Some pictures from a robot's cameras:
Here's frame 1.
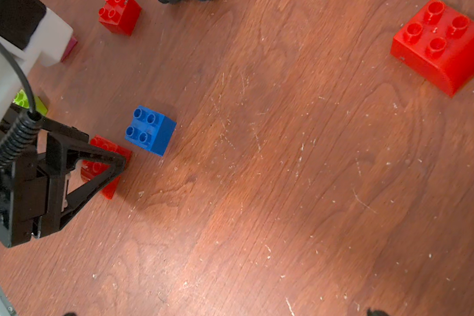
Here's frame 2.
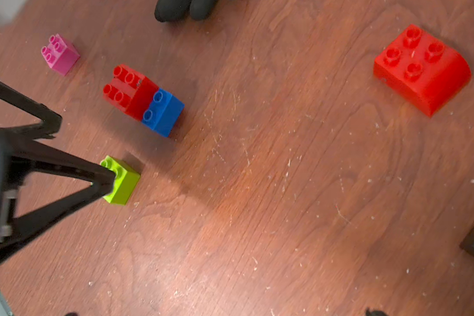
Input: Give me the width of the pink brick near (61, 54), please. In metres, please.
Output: 0.040 m.
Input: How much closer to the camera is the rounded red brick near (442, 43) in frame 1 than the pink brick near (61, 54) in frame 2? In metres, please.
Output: 0.164 m.
